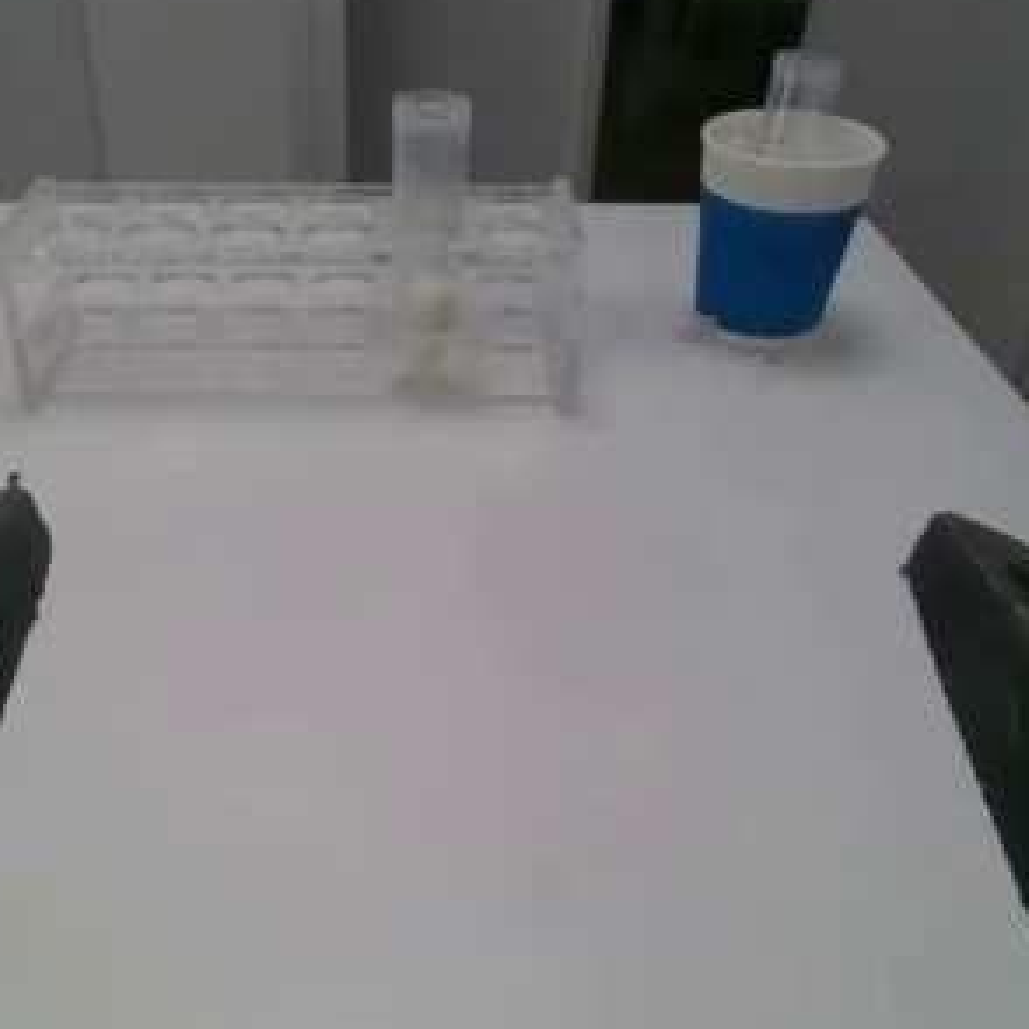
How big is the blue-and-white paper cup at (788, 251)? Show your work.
True span ~ 9.5 cm
Edge pixels: (784, 336), (795, 116)
Span in the image = sqrt((795 - 784)**2 + (336 - 116)**2) = 220 px
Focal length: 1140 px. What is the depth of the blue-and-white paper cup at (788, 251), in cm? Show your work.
Distance from the camera = focal length * true span / span in the image = 1140 * 9.5 / 220 = 49.2 cm
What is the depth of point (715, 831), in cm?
30.9
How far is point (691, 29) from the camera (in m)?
2.44
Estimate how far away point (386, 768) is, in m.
0.33
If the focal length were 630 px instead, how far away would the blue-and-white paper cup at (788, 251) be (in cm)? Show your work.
Distance from the camera = focal length * true span / span in the image = 630 * 9.5 / 220 = 27.2 cm
